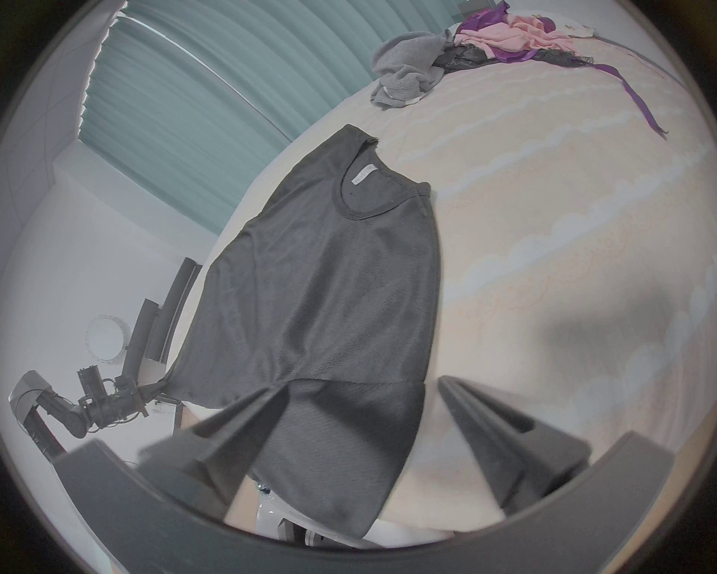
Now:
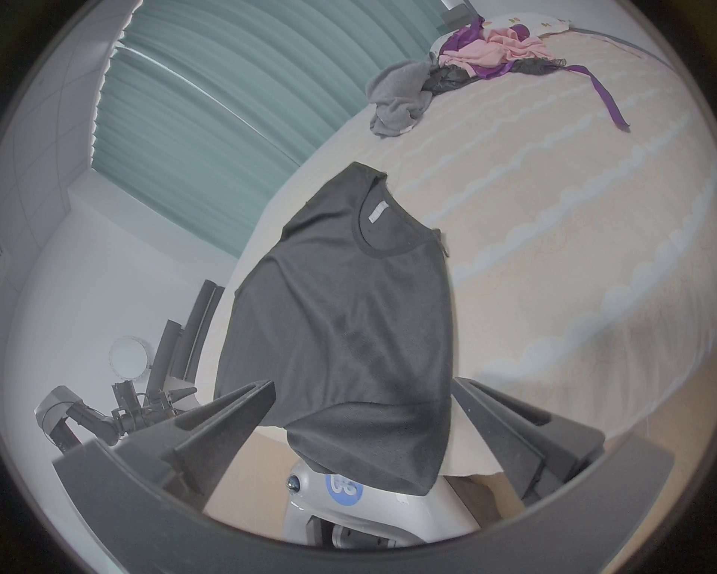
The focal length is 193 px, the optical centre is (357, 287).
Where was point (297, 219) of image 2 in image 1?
[280, 188]
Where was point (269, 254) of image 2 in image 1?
[245, 227]
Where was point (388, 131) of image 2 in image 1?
[392, 101]
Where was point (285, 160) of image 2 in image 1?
[279, 139]
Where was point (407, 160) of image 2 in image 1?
[413, 128]
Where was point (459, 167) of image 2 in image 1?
[481, 138]
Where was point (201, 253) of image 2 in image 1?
[183, 228]
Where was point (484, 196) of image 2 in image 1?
[516, 171]
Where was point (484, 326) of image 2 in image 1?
[523, 350]
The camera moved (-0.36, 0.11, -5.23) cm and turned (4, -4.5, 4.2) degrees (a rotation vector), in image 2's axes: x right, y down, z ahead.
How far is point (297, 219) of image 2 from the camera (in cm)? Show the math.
Same point in image 1: (280, 188)
Lens distortion: too large to triangulate
Depth ≈ 41.5 cm
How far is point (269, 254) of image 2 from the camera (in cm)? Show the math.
Same point in image 1: (245, 227)
Lens distortion: too large to triangulate
Depth ≈ 49.1 cm
